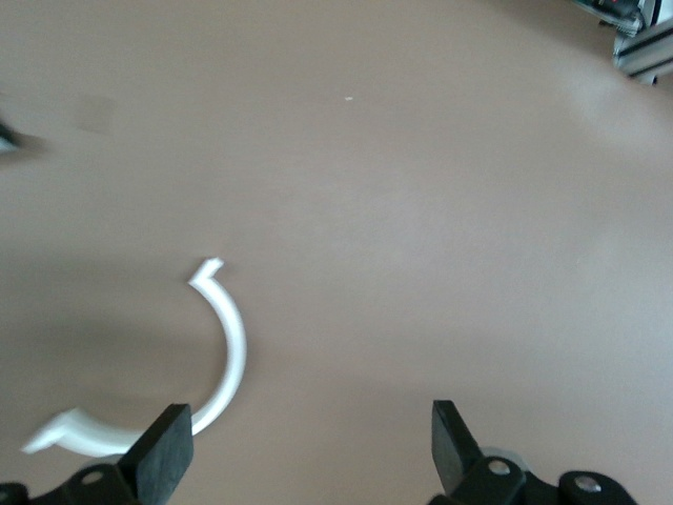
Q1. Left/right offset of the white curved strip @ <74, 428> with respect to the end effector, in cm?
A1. 20.3 left

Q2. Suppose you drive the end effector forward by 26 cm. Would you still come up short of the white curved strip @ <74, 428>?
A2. No.

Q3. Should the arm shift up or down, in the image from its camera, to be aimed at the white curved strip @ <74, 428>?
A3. down

